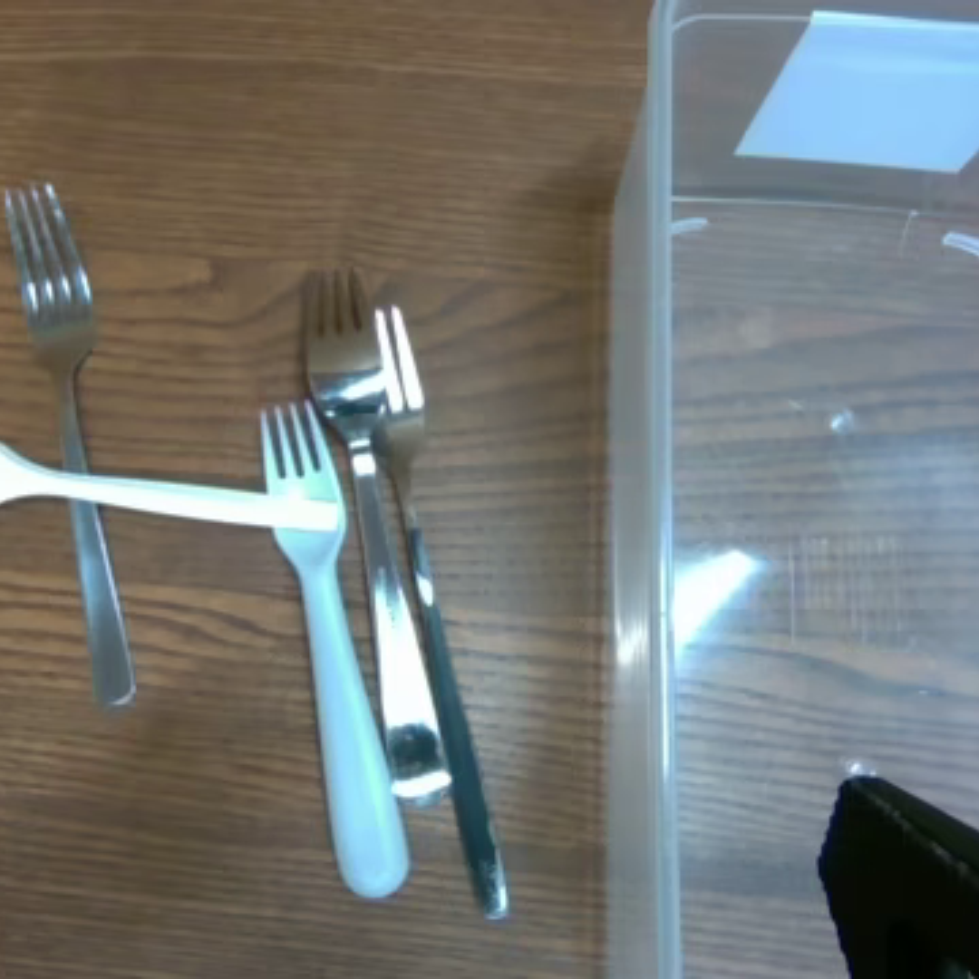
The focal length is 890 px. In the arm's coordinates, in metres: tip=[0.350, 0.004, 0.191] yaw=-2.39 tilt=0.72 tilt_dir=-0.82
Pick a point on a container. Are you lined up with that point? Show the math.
Container: at (936, 273)
Spot straight below the gripper: (390, 755)
Offset right in the picture ~ 0.202 m
Offset up in the picture ~ 0.175 m
Picture right, in the arm's axes = (cos(yaw), sin(yaw)) = (cos(-2.39), sin(-2.39)) = (-0.731, -0.683)
Picture up, in the arm's axes = (-sin(yaw), cos(yaw)) = (0.683, -0.731)
Move = offset right * picture right + offset up * picture up = 0.202 * (-0.731, -0.683) + 0.175 * (0.683, -0.731) = (-0.028, -0.266) m
Goal = tip + move = (0.350, 0.004) + (-0.028, -0.266) = (0.322, -0.262) m
Distance to move = sqrt((-0.028)**2 + (-0.266)**2) = 0.267 m
Lined up (within 0.02 m)? 0.267 >= 0.02, so no
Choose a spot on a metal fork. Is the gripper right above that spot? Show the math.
Metal fork: at (346, 371)
Spot straight below the gripper: (390, 755)
Offset right in the picture ~ -0.017 m
Offset up in the picture ~ 0.128 m
Picture right, in the arm's axes = (cos(yaw), sin(yaw)) = (cos(-2.39), sin(-2.39)) = (-0.731, -0.683)
Picture up, in the arm's axes = (-sin(yaw), cos(yaw)) = (0.683, -0.731)
Move = offset right * picture right + offset up * picture up = -0.017 * (-0.731, -0.683) + 0.128 * (0.683, -0.731) = (0.100, -0.082) m
Goal = tip + move = (0.350, 0.004) + (0.100, -0.082) = (0.450, -0.078) m
Distance to move = sqrt(0.100**2 + (-0.082)**2) = 0.129 m
Lined up (within 0.02 m)? 0.129 >= 0.02, so no
